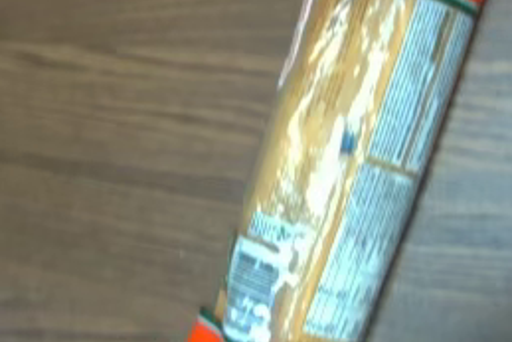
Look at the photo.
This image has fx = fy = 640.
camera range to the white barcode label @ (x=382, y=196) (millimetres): 289
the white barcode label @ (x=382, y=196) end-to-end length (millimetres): 81
